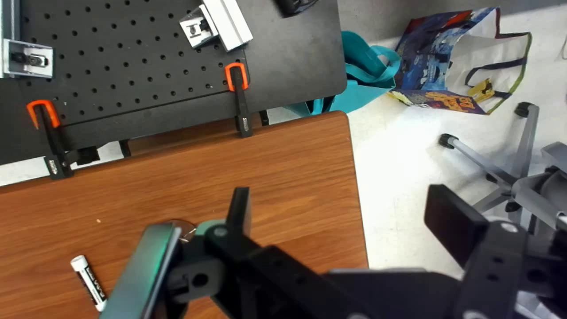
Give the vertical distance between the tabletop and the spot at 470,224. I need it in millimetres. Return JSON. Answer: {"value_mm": 391}
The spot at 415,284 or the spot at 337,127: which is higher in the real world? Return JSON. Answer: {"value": "spot at 415,284"}
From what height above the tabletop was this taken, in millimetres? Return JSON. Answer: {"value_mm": 487}
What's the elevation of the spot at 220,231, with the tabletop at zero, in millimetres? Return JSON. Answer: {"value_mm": 380}
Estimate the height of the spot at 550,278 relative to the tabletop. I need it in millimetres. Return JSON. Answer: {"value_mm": 413}
